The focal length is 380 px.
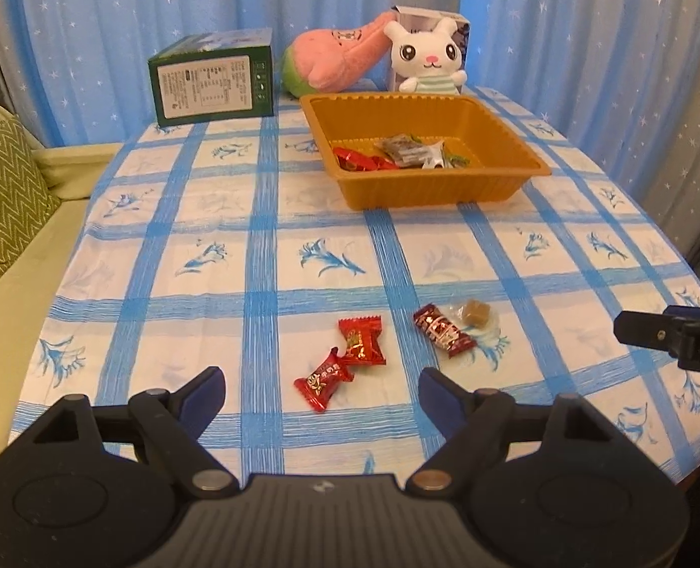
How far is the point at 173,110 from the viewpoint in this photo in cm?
52.4

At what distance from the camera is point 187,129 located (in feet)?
1.744

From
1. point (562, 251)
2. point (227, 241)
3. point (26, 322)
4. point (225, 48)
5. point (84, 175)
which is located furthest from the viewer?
point (84, 175)

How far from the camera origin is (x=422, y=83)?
1.809 ft

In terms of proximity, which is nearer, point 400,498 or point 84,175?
point 400,498

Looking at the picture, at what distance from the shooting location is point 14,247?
74.6 cm

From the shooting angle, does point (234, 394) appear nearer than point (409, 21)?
Yes

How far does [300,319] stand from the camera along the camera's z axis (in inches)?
11.76

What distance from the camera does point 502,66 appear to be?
781mm

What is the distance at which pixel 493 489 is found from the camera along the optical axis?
0.183 feet

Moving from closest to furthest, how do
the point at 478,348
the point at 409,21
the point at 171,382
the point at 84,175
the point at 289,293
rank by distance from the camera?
1. the point at 171,382
2. the point at 478,348
3. the point at 289,293
4. the point at 409,21
5. the point at 84,175

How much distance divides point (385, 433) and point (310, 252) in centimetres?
18.5

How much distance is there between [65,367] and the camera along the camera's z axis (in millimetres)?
237

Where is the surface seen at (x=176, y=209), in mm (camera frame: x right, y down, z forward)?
(-195, -84, 386)

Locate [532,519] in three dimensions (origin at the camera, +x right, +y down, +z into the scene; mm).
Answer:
(30, 38, 47)

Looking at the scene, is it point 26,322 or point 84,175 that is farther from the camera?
point 84,175

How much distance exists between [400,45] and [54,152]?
108.9 centimetres

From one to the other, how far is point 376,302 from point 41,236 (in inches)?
42.04

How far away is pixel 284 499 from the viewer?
55mm

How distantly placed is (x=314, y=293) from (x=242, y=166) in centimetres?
23.3

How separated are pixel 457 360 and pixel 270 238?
210mm

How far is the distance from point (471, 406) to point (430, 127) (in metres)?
0.507

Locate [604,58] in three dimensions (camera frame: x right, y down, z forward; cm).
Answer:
(65.0, -55.5, 64.6)
